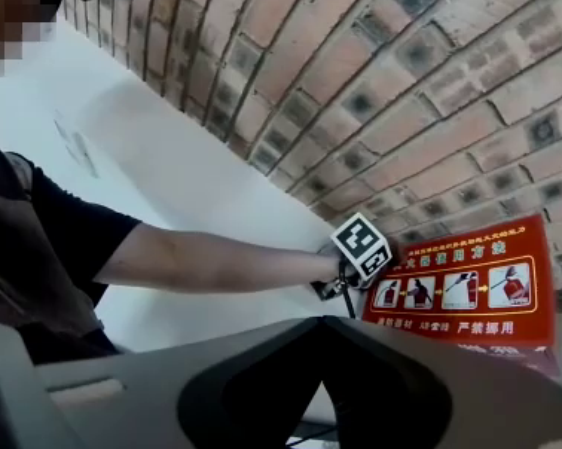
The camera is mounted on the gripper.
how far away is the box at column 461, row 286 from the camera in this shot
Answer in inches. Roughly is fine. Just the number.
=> 11
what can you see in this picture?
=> there's a brick wall, a white wall, a person's outstretched arm, a cube with black and white markers, a red box with writing and pictures, and dark gripper fingers at the bottom.
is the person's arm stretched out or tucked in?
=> it's stretched out away from their body.
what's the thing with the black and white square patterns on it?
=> it's a cube covered in printed square markers, like the ones used for camera tracking.
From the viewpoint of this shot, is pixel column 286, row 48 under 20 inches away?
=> Yes.
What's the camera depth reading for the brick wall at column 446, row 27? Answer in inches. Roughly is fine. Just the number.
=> 6
